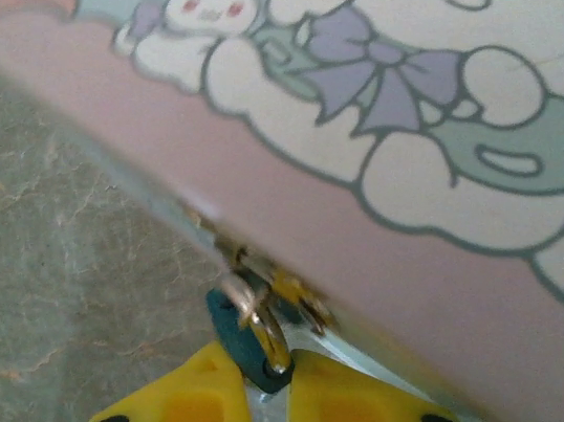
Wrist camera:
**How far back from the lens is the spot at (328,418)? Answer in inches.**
About 2.6 in

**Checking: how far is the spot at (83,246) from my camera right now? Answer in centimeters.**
About 26.2 cm

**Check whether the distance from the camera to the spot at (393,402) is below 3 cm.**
No

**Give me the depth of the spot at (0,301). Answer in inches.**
About 12.5 in

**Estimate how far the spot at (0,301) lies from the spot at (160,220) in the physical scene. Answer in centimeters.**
About 19.2 cm

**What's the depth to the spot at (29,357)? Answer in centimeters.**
About 30.5 cm

